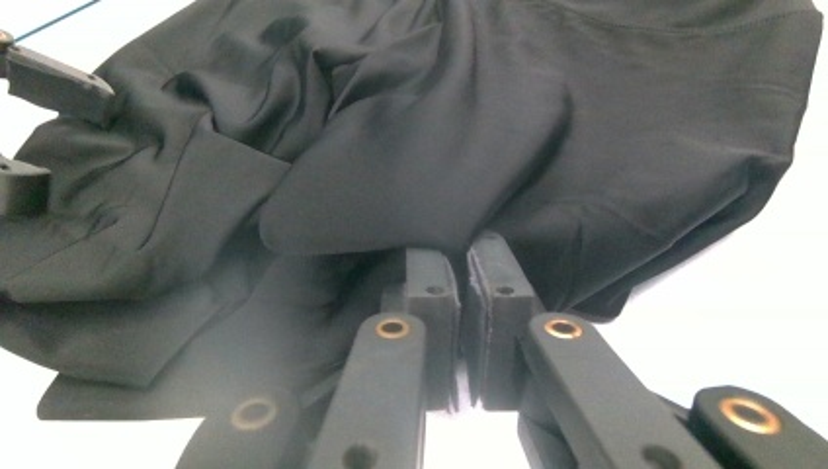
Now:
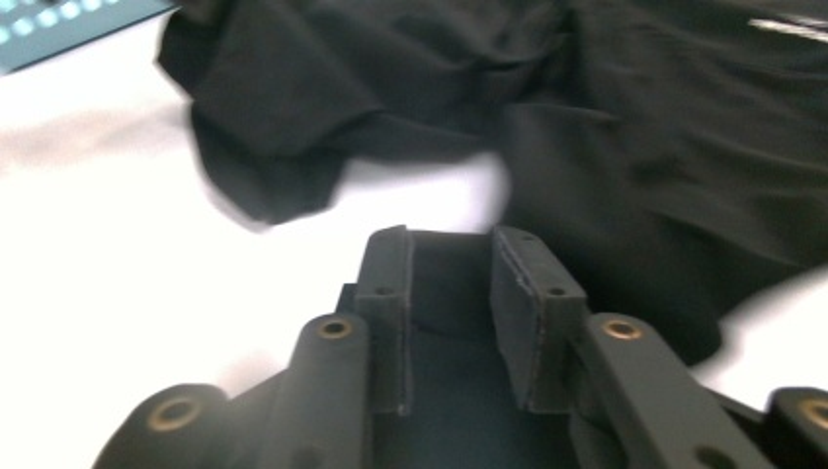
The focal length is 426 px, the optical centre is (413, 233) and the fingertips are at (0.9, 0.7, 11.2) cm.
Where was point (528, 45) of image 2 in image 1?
[390, 34]
